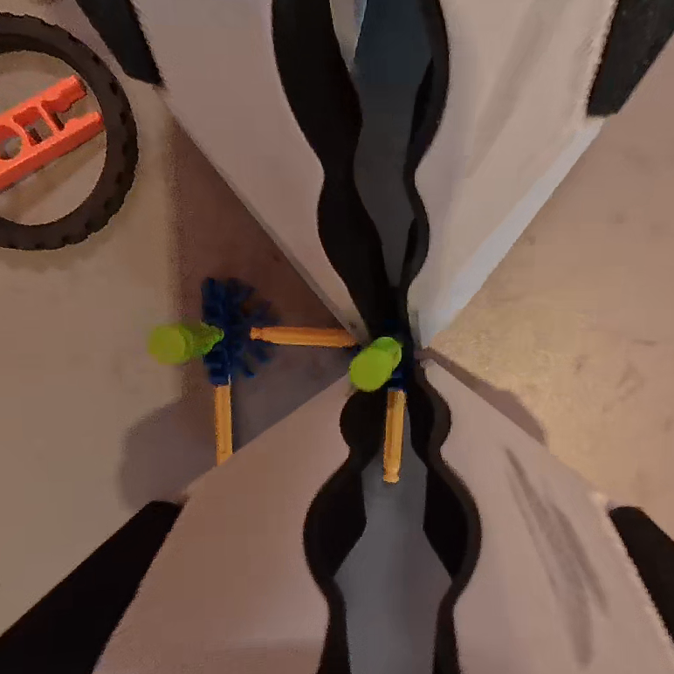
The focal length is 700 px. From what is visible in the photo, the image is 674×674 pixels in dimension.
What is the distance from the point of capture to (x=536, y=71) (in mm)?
90

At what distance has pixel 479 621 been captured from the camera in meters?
0.073

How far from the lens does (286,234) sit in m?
0.119

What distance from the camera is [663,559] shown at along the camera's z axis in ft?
0.263

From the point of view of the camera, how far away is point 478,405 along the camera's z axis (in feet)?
0.378

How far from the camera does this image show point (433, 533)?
0.105 m
